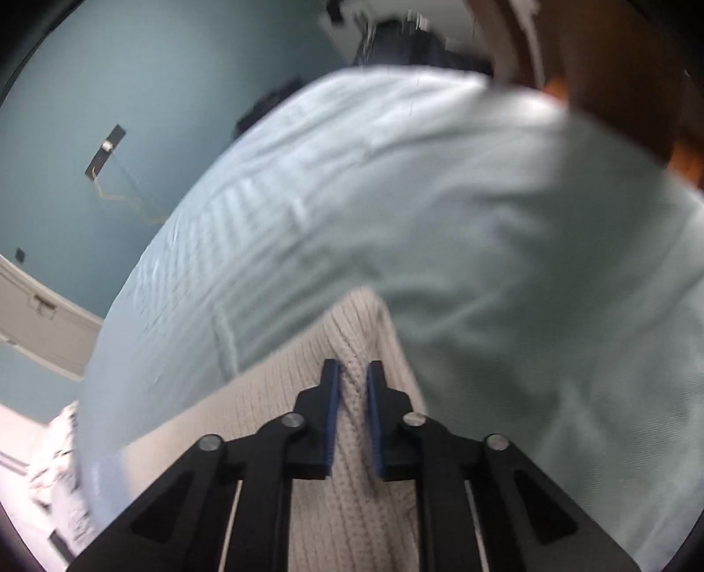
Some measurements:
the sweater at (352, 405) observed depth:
4.8 inches
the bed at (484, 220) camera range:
7.1 inches
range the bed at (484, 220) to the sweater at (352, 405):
6.2 inches
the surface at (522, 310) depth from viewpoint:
5.6 inches
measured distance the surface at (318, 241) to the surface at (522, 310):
7.0 inches
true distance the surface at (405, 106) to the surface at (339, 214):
8.5 inches
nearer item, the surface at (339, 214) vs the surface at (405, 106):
the surface at (339, 214)
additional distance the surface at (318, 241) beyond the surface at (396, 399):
5.8 inches
